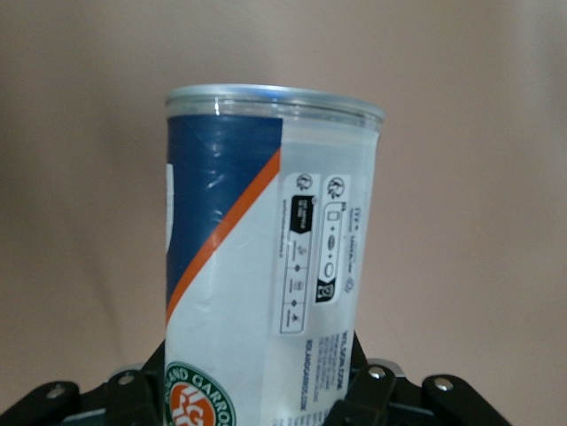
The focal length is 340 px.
- Distance of pixel <8, 194> from the lens (mm)? Just the number.
= 271
- How far does pixel <50, 355> lie from the point of view of this shot (mm)? Just the number.
= 271
- Find the depth of pixel <463, 79>. Report lengths in mm. Just the number.
= 288
